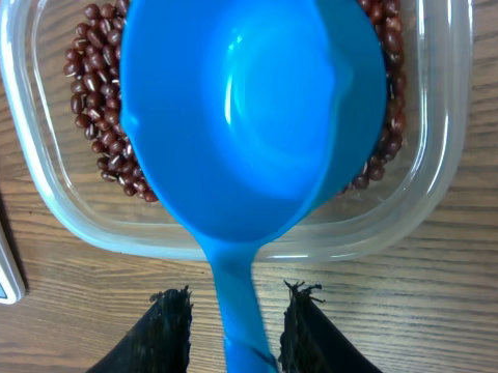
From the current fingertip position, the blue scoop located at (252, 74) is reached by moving 0.2 in right, 2.2 in up and 2.7 in forward.
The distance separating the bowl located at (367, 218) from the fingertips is 3.8 in.
